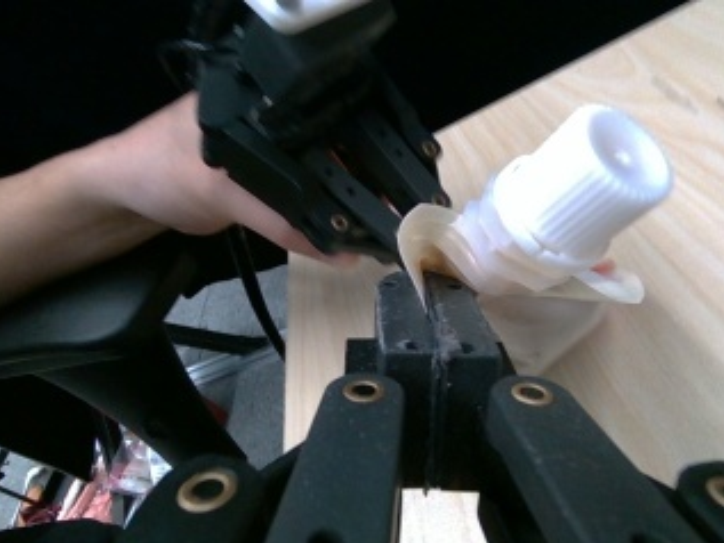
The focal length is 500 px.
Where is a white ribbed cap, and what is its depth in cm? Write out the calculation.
Pixel: (574, 190)
Edges: (519, 243), (643, 128)
Size in pixels = sqrt((643 - 519)^2 + (243 - 128)^2) = 169 px
True size ≈ 2.9 cm
Distance = focal length * true size / size in pixels = 500 * 2.9 / 169 = 8.6 cm
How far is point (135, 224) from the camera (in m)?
0.275
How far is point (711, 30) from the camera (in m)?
0.301
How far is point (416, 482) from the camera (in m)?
0.081
